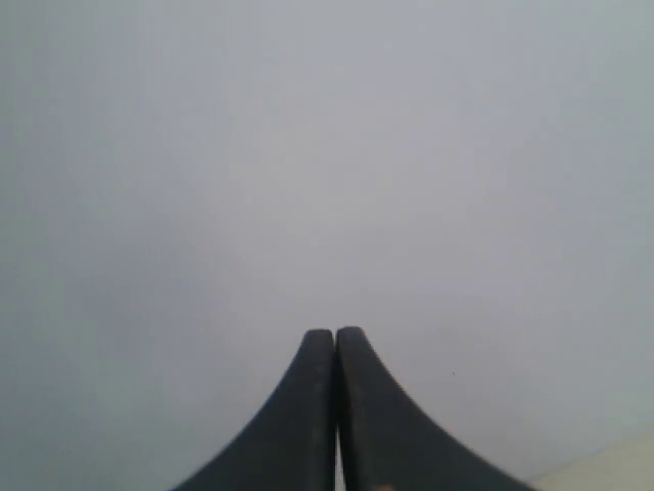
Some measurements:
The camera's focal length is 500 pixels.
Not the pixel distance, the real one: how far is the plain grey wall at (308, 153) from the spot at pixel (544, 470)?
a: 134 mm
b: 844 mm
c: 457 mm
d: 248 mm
c
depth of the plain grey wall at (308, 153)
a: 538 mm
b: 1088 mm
a
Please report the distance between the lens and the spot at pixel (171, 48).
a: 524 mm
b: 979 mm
a
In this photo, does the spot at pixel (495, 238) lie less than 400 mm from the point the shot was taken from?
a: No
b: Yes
a
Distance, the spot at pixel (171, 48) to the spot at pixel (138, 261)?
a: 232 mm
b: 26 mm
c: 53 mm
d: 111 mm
a
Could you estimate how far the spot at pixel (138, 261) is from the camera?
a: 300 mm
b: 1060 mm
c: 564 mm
c
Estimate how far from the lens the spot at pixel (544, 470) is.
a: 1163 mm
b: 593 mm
b
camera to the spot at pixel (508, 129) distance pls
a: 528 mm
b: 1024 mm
a
